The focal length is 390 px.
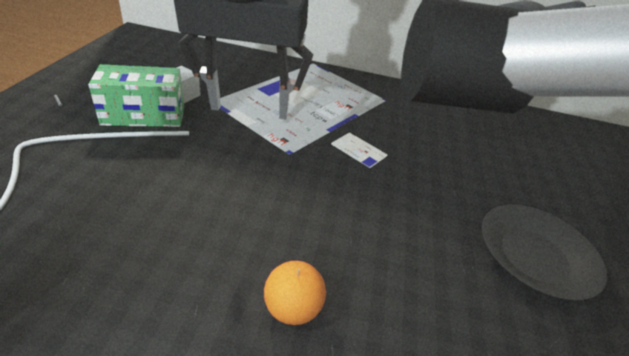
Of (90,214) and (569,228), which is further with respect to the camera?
(569,228)

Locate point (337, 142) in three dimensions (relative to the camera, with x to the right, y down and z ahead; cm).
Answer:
(4.1, -6.4, 69.0)

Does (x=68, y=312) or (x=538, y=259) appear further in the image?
(x=538, y=259)

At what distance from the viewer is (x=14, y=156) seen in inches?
21.74

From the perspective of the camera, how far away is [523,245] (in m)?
0.549

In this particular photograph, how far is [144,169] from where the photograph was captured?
575 mm

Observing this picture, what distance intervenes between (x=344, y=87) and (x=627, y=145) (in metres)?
0.605

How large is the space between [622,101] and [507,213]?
1.712ft

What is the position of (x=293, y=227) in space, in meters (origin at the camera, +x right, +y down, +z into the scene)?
(-0.029, 0.067, 0.526)

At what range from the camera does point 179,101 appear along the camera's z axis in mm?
661

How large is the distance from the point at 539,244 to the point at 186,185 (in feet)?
1.684

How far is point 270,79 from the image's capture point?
836 millimetres

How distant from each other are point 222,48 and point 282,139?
15.02 inches

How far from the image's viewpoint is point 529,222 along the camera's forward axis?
578 millimetres

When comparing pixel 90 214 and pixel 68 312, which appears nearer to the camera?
pixel 68 312

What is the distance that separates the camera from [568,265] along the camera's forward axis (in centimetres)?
53.0

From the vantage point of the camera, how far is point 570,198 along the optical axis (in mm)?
652
